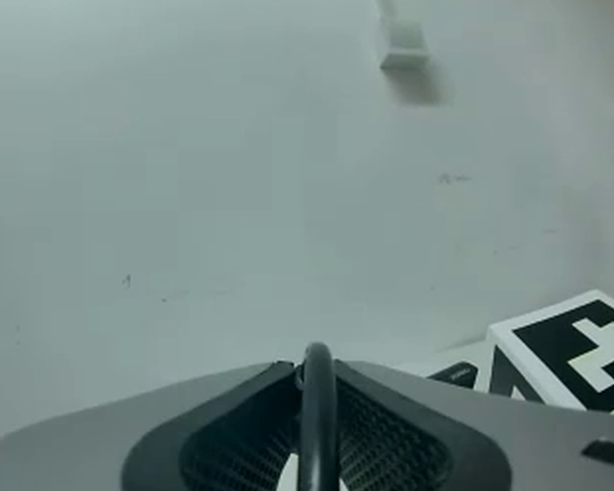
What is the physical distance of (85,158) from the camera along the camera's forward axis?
41.8cm

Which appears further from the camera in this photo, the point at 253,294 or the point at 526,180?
the point at 526,180

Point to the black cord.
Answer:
(314, 417)

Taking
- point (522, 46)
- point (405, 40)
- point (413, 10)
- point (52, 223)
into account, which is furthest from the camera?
point (522, 46)

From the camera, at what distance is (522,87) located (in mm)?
549

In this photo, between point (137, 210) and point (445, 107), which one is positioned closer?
point (137, 210)

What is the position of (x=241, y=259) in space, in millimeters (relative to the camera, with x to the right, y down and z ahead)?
(-102, 23, 463)

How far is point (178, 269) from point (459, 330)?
0.506m

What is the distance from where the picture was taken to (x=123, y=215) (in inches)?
17.00

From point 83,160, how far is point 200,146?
206 mm

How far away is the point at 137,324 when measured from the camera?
1.437 feet

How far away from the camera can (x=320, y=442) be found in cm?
8.5

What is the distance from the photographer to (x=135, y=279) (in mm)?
437

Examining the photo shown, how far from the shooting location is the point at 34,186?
1.323ft

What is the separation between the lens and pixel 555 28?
577 mm

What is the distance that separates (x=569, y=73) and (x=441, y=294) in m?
0.737

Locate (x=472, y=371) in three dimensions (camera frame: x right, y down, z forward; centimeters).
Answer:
(19.1, 15.0, 31.2)

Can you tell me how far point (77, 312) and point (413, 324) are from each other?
0.571m
